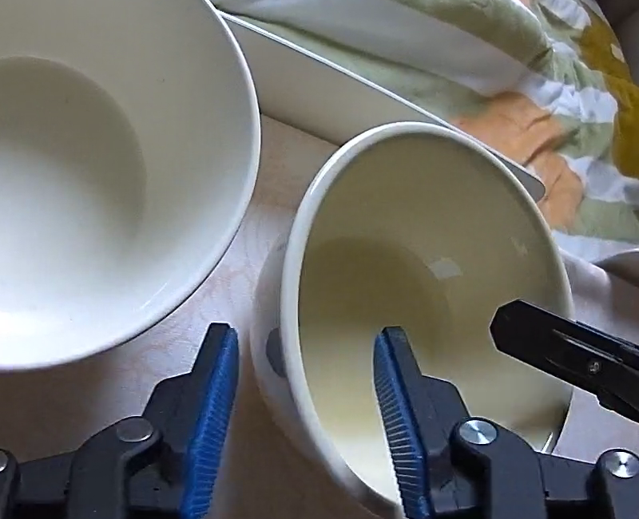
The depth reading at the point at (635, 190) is 28.9 inches.
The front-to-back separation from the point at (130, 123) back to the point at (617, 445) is 5.8 inches.
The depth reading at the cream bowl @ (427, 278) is 7.4 inches.
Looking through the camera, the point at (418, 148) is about 5.9 inches away.
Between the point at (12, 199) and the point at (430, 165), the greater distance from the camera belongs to the point at (430, 165).
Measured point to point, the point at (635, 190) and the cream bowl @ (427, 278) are 29.9 inches apart.
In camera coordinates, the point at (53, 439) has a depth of 4.9 inches.
